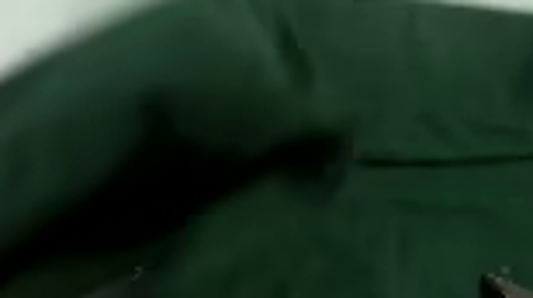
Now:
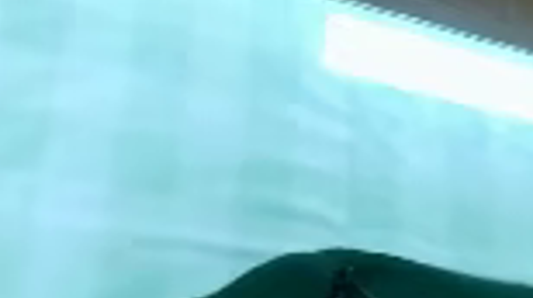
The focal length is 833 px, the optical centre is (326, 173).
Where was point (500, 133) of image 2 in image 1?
out of view
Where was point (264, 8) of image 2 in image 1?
out of view
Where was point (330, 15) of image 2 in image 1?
out of view
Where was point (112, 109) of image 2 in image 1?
out of view
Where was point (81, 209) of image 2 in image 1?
out of view
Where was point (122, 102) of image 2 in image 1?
out of view
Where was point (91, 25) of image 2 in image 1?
out of view
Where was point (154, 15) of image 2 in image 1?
out of view
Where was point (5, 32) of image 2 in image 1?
out of view
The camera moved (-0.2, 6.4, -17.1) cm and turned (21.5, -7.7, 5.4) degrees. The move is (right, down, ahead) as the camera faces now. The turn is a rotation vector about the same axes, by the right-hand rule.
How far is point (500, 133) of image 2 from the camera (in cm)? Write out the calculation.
In image 1: out of view, so can't triangulate
Depth: about 61.3 cm
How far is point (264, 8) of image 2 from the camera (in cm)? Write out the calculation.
In image 1: out of view, so can't triangulate
Depth: about 56.3 cm
